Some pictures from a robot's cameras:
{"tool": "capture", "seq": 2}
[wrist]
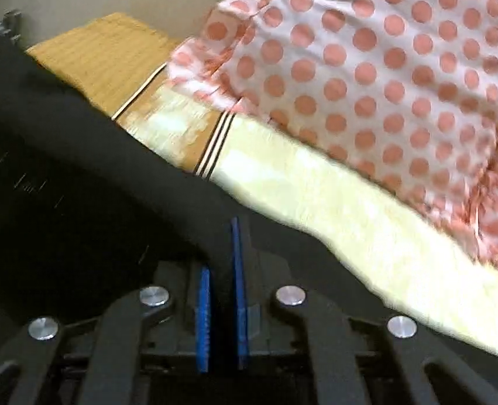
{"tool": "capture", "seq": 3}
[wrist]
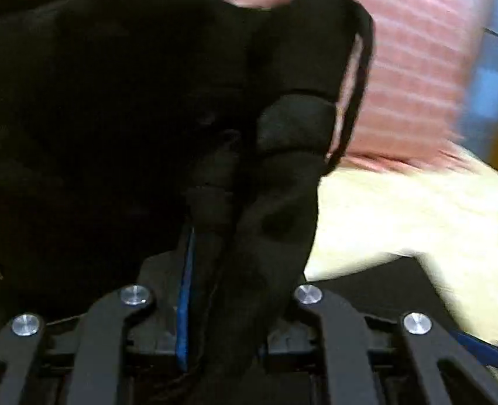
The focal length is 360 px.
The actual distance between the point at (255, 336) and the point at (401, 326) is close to 3.4 centimetres.
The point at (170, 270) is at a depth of 9.0 centimetres.
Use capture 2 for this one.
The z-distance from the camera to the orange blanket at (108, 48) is 40.0 centimetres.
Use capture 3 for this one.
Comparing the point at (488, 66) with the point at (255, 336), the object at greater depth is the point at (488, 66).
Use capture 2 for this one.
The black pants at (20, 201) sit 20.9 centimetres from the camera.
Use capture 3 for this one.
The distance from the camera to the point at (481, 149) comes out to 157.9 centimetres.
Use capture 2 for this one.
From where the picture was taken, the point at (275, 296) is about 8.0 centimetres away.
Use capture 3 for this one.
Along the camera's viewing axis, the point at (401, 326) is 7.4 centimetres out.
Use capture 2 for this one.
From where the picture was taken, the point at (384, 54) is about 38.2 centimetres away.
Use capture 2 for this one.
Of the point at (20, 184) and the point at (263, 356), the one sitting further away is the point at (20, 184).
